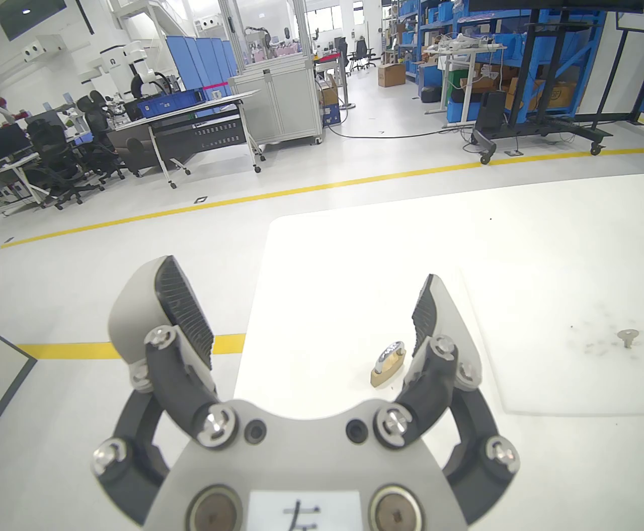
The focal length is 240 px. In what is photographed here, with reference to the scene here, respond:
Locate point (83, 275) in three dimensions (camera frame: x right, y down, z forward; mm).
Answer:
(-1850, 75, 1848)

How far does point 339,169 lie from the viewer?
2292 mm

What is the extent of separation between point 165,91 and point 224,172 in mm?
1587

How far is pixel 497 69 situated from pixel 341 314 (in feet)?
10.506

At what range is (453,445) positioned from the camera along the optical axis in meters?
0.215

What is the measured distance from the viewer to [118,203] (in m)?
2.785

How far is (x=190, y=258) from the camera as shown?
172.9cm

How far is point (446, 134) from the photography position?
242.2 cm

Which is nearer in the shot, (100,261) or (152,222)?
(100,261)

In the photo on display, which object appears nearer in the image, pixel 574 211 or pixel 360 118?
pixel 574 211

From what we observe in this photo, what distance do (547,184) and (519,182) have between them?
1574mm

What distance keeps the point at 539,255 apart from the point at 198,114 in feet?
10.253

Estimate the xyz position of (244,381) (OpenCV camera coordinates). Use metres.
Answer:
(-0.084, 0.142, 0.292)

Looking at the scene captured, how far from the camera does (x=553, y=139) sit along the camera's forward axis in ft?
6.587

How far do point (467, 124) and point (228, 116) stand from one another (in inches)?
99.31

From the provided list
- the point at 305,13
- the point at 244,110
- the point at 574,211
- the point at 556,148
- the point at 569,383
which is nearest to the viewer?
the point at 569,383

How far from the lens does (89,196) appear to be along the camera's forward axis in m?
3.240

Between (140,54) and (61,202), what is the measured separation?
2315 millimetres

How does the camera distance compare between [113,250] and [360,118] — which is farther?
[360,118]

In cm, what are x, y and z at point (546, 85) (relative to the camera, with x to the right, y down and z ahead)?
(194.1, -150.5, 178.4)

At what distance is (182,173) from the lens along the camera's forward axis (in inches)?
119.74

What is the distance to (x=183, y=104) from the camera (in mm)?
2362

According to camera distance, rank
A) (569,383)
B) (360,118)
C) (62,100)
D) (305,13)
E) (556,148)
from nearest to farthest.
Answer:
1. (569,383)
2. (556,148)
3. (305,13)
4. (360,118)
5. (62,100)
